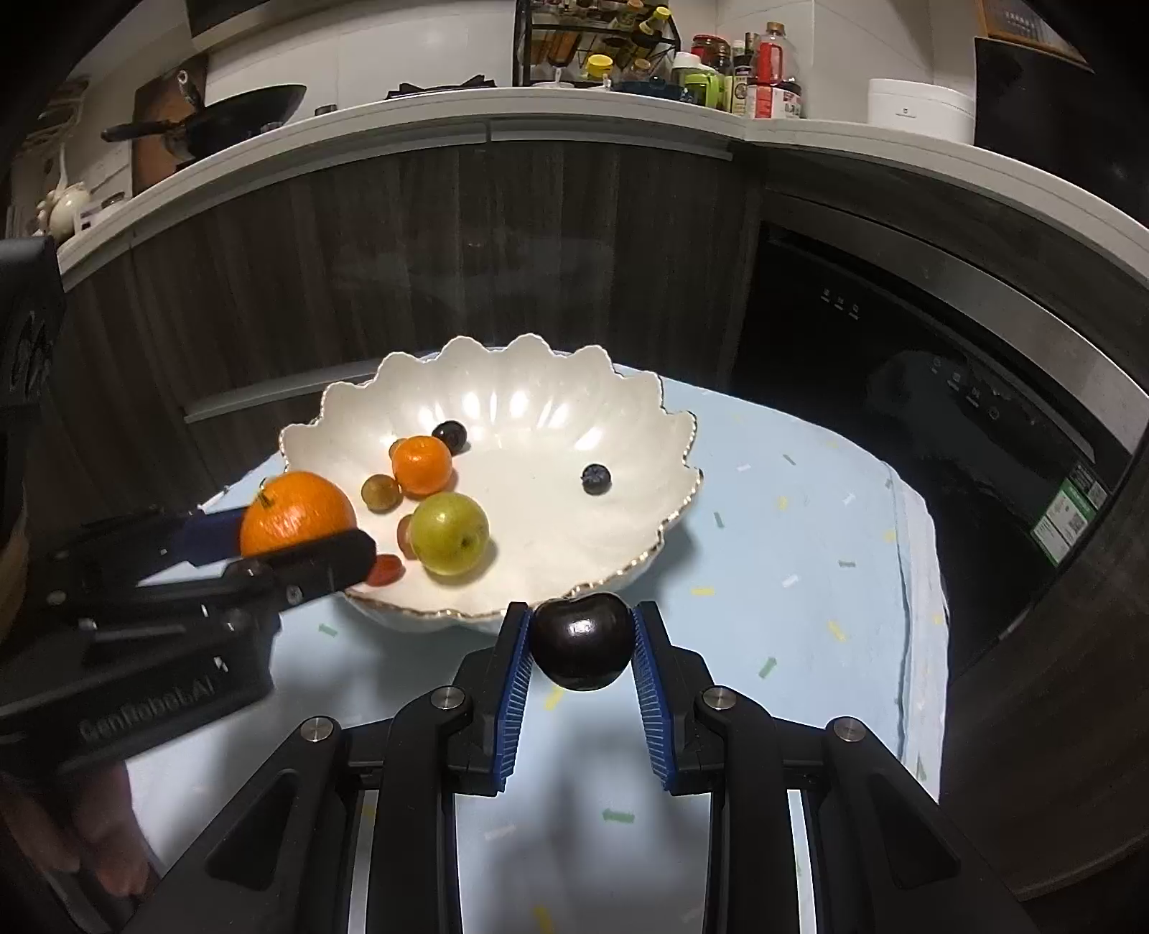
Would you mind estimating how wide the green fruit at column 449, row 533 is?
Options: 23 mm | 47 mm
47 mm
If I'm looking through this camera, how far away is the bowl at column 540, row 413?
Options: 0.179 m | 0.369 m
0.369 m
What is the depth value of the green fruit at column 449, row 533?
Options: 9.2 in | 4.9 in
9.2 in
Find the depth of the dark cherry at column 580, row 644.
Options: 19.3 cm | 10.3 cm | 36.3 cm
10.3 cm
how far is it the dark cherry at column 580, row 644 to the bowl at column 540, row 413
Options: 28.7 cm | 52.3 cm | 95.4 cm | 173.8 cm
28.7 cm
